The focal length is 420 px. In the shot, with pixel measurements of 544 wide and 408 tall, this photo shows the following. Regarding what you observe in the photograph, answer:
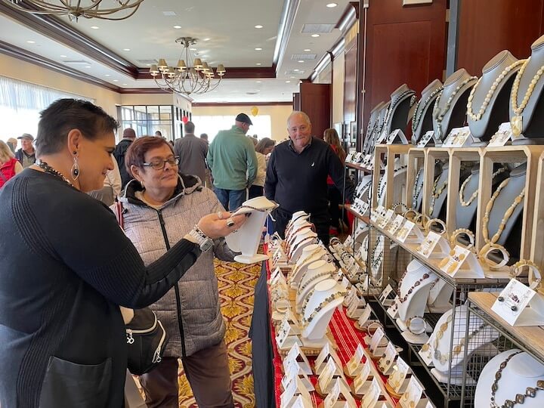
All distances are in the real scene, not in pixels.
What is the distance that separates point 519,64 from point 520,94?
0.14 meters

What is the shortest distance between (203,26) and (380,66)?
4389 millimetres

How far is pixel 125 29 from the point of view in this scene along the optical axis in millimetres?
6914

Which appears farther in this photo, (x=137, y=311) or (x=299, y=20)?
(x=299, y=20)

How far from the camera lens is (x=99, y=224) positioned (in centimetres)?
97

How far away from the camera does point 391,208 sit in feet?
5.89

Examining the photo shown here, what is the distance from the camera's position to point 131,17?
20.5 feet

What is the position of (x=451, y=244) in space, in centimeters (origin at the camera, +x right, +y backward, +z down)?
(51, -121, 12)

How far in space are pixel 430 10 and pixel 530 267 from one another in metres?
2.92

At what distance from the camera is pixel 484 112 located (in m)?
1.14

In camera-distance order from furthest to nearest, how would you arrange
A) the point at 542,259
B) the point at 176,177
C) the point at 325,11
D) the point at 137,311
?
the point at 325,11, the point at 176,177, the point at 137,311, the point at 542,259

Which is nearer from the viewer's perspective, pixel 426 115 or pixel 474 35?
pixel 426 115

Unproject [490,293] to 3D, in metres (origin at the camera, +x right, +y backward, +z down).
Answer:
(0.48, -0.92, 0.20)

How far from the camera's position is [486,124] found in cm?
113

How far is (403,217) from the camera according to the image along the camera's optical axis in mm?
1510

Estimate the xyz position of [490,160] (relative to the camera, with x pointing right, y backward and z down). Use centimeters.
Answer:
(55, -106, -11)

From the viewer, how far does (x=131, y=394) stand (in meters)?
1.21

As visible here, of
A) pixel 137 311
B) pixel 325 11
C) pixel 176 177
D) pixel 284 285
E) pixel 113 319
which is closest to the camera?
pixel 113 319

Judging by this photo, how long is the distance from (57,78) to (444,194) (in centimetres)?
966

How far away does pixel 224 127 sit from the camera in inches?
807

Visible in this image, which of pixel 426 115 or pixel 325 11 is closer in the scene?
pixel 426 115

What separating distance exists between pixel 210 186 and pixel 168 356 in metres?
6.54

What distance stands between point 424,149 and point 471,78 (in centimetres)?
28
